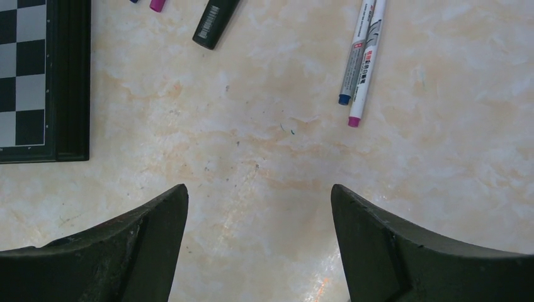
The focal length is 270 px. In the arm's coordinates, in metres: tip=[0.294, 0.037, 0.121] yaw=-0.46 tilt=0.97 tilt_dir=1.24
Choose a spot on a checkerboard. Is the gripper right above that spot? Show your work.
Checkerboard: pixel (24, 90)
Spot straight below the gripper: (283, 185)
Gap right in the picture ≈ -0.259 m
Gap up in the picture ≈ 0.093 m
Picture right, in the arm's axes = (cos(yaw), sin(yaw)) = (cos(-0.46), sin(-0.46)) = (0.896, -0.444)
Picture up, in the arm's axes = (-sin(yaw), cos(yaw)) = (0.444, 0.896)
Move = gap right × picture right + gap up × picture up = -0.259 × (0.896, -0.444) + 0.093 × (0.444, 0.896) = (-0.191, 0.198) m
New position = tip + move = (0.294, 0.037) + (-0.191, 0.198) = (0.103, 0.235) m
Length of the move = √((-0.191)² + 0.198²) = 0.275 m
Lined up (within 0.02 m)? 0.275 ≥ 0.02, so no
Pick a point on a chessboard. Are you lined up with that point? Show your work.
Chessboard: pixel (45, 25)
Spot straight below the gripper: (283, 185)
Gap right in the picture ≈ -0.237 m
Gap up in the picture ≈ 0.158 m
Picture right, in the arm's axes = (cos(yaw), sin(yaw)) = (cos(-0.46), sin(-0.46)) = (0.896, -0.444)
Picture up, in the arm's axes = (-sin(yaw), cos(yaw)) = (0.444, 0.896)
Move = gap right × picture right + gap up × picture up = -0.237 × (0.896, -0.444) + 0.158 × (0.444, 0.896) = (-0.142, 0.247) m
New position = tip + move = (0.294, 0.037) + (-0.142, 0.247) = (0.152, 0.284) m
Length of the move = √((-0.142)² + 0.247²) = 0.285 m
Lined up (within 0.02 m)? 0.285 ≥ 0.02, so no
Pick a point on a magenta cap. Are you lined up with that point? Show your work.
Magenta cap: pixel (352, 119)
Spot straight below the gripper: (283, 185)
Gap right in the picture ≈ 0.063 m
Gap up in the picture ≈ 0.058 m
Picture right, in the arm's axes = (cos(yaw), sin(yaw)) = (cos(-0.46), sin(-0.46)) = (0.896, -0.444)
Picture up, in the arm's axes = (-sin(yaw), cos(yaw)) = (0.444, 0.896)
Move = gap right × picture right + gap up × picture up = 0.063 × (0.896, -0.444) + 0.058 × (0.444, 0.896) = (0.082, 0.024) m
New position = tip + move = (0.294, 0.037) + (0.082, 0.024) = (0.376, 0.061) m
Length of the move = √(0.082² + 0.024²) = 0.085 m
Lined up (within 0.02 m)? 0.085 ≥ 0.02, so no
